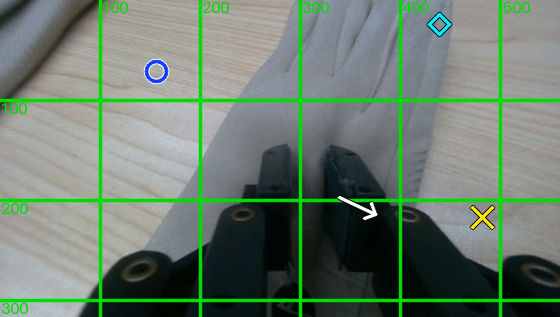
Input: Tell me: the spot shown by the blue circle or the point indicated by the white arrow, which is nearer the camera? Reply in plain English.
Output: Going with the point indicated by the white arrow.
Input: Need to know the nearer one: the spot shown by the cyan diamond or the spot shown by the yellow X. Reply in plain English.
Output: That's the spot shown by the yellow X.
